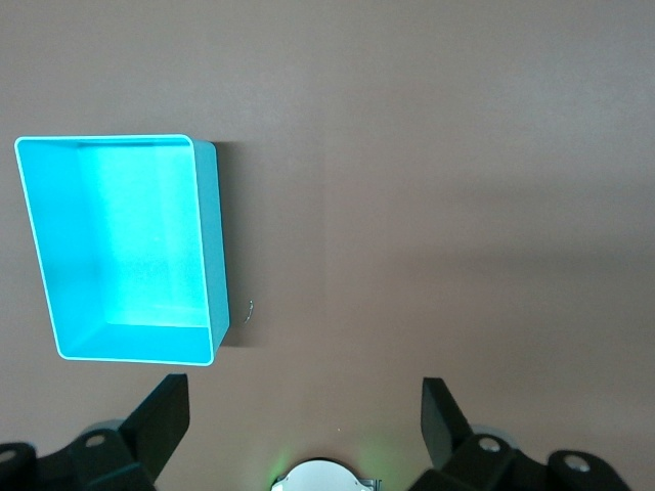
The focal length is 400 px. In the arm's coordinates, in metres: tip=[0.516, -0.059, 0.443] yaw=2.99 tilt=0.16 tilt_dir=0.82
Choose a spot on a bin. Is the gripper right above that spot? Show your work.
Bin: at (210, 247)
Spot straight below the gripper: (350, 226)
Error right in the picture ≈ -0.194 m
Error up in the picture ≈ -0.019 m
Picture right, in the arm's axes = (cos(yaw), sin(yaw)) = (cos(2.99), sin(2.99)) = (-0.989, 0.151)
Picture up, in the arm's axes = (-sin(yaw), cos(yaw)) = (-0.151, -0.989)
Move = error right · picture right + error up · picture up = -0.194 · (-0.989, 0.151) + (-0.019) · (-0.151, -0.989) = (0.195, -0.011) m
Target = tip + move = (0.516, -0.059) + (0.195, -0.011) = (0.711, -0.070) m
Length of the move = √(0.195² + (-0.011)²) = 0.195 m
Lined up (within 0.02 m)? 0.195 ≥ 0.02, so no
